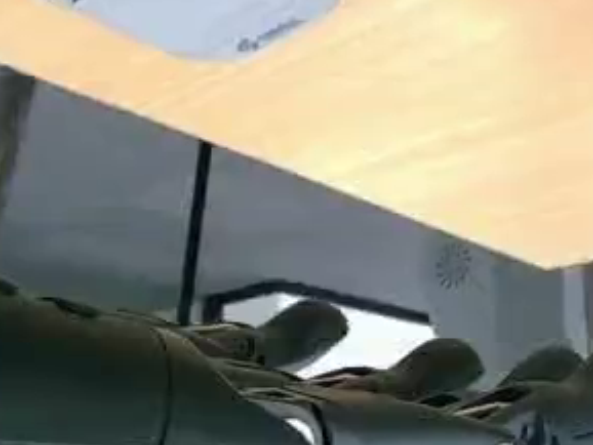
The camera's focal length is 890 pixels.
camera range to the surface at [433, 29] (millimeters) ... 385
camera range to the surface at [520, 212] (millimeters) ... 600
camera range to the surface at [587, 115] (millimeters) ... 455
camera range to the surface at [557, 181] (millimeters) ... 543
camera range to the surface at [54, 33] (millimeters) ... 414
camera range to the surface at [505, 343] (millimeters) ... 1490
